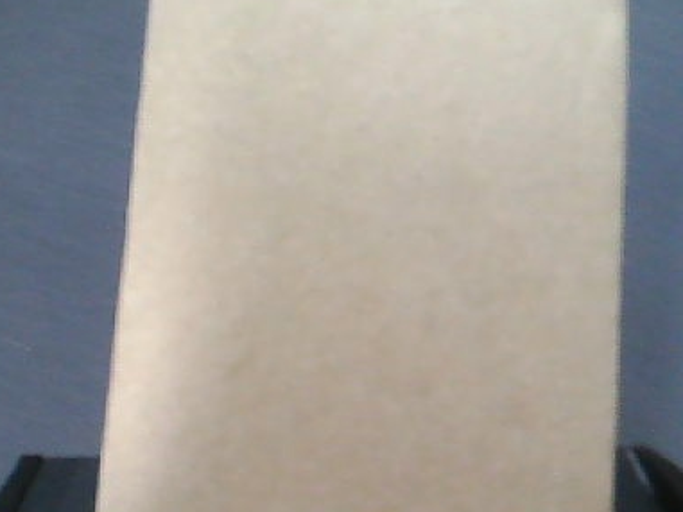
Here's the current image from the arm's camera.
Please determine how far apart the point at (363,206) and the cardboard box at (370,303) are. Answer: 0.9 centimeters
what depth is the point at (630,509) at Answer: It's roughly 9.5 centimeters from the lens.
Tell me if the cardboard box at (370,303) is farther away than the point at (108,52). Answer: no
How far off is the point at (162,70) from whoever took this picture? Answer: 8.9 centimeters or so.
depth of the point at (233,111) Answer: The point at (233,111) sits about 8.7 centimeters away.
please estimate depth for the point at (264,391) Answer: 8.3 centimeters or so.
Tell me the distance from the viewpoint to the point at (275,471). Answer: About 8.3 centimeters from the camera.
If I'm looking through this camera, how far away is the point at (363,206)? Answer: About 8.4 centimeters from the camera.
